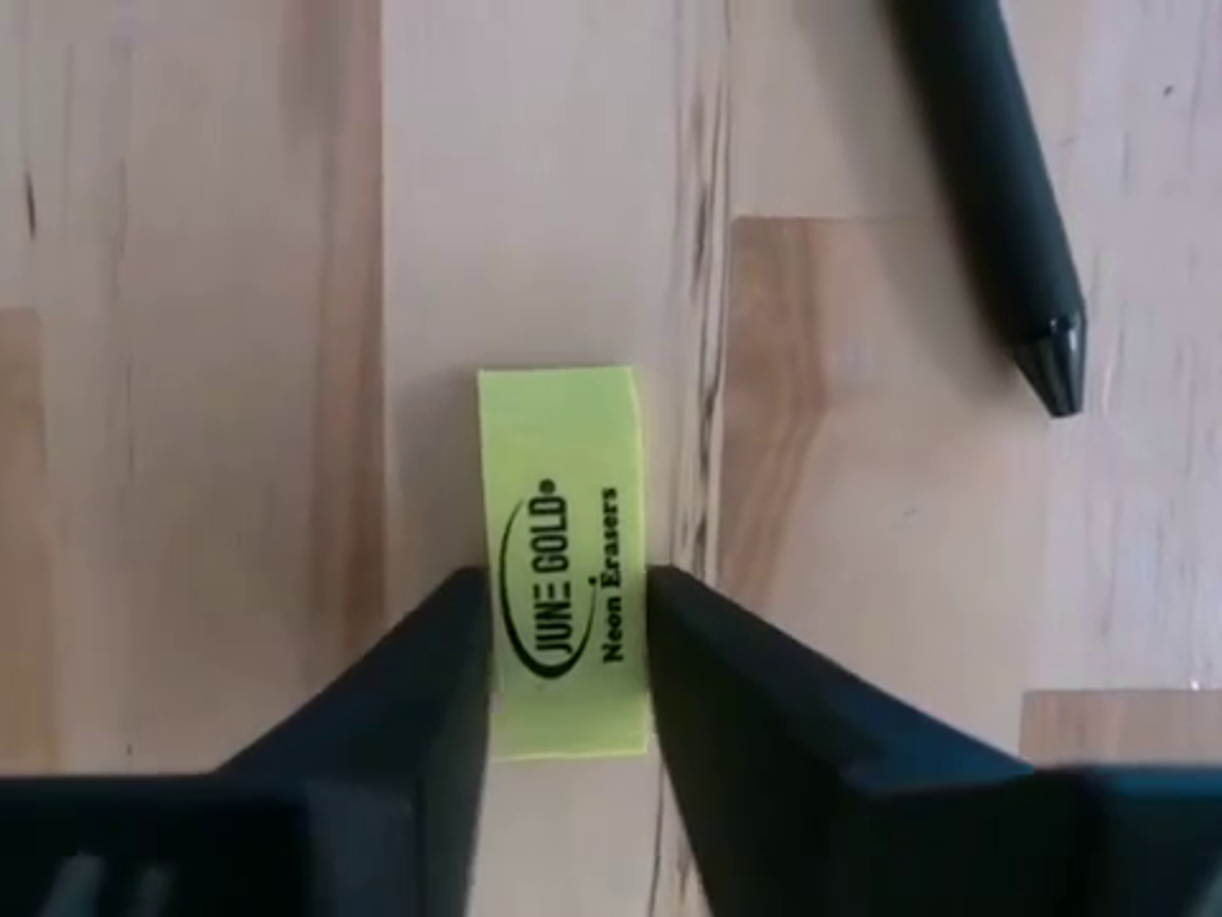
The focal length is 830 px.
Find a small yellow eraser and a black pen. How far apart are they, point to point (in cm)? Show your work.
Small yellow eraser: pixel (561, 424), depth: about 9.0 cm
Black pen: pixel (1006, 177), depth: about 9.1 cm
Gap across the image: about 5.7 cm
Depth gap = 9.1 - 9.0 = 0.1 cm
Total distance = sqrt(gap across the image^2 + depth gap^2) = sqrt(5.7^2 + 0.1^2) = 5.7 cm
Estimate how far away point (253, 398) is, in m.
0.10
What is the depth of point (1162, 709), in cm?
10.6
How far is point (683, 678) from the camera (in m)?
0.09
